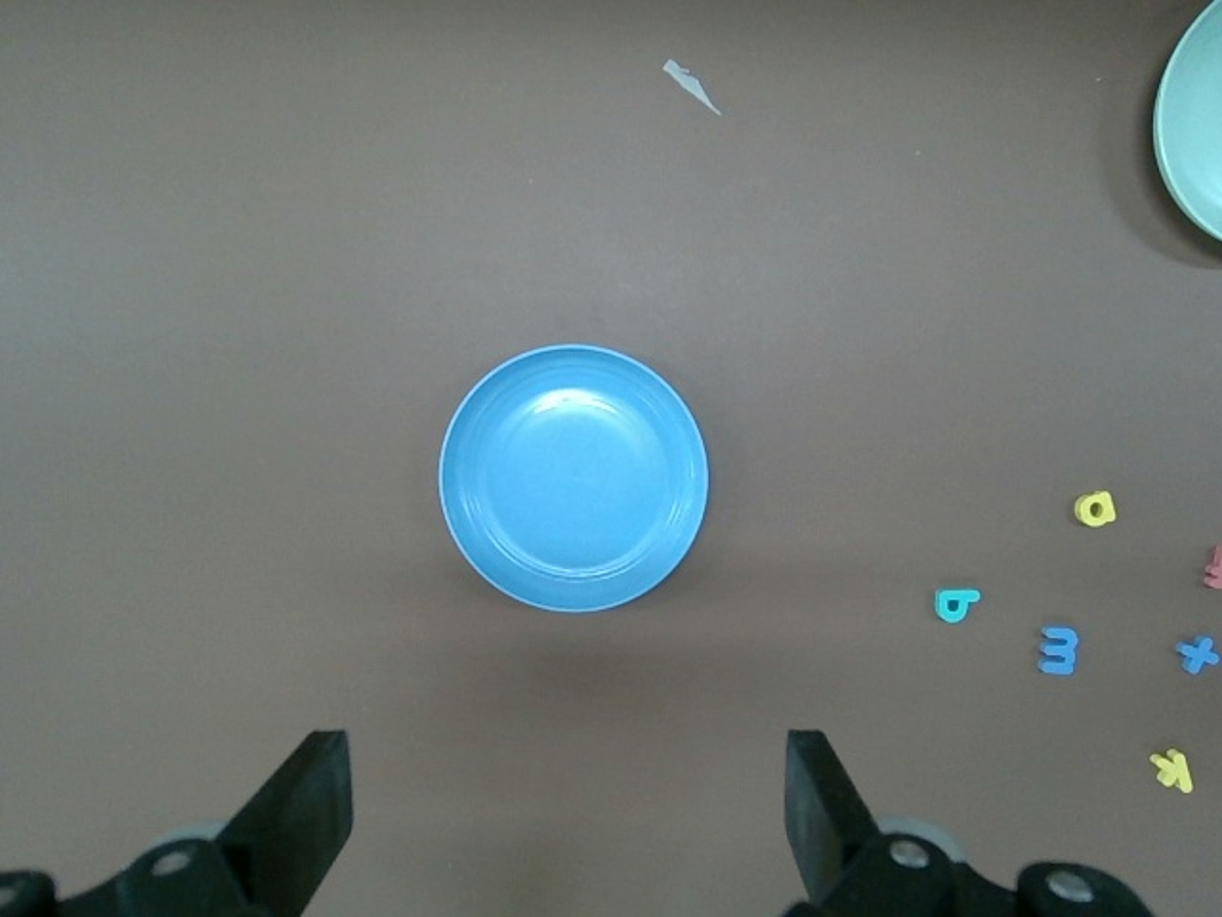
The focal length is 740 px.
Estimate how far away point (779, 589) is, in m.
0.57
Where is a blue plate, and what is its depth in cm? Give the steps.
Position in the image: (573, 480)
Endpoints: (478, 383), (670, 574)
Apparent span = √((670 - 478)² + (574 - 383)²) = 271 px
Actual span ≈ 20.0 cm
Depth = focal length × actual span / apparent span = 740 × 20.0 / 271 = 54.6 cm
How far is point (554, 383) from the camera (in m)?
0.55
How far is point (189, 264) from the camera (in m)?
0.56
